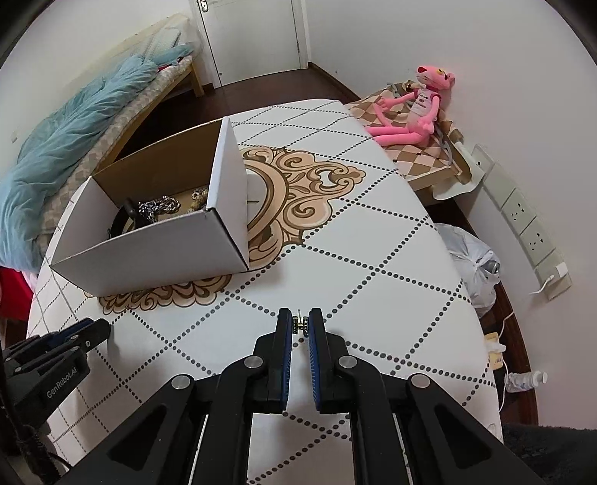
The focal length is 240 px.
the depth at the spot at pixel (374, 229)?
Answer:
around 7 inches
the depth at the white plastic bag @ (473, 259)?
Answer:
around 17 inches
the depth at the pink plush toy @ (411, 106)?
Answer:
around 23 inches
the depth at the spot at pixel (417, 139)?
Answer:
around 23 inches
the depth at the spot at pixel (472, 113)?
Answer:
around 17 inches
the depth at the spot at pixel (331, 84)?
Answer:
around 59 inches
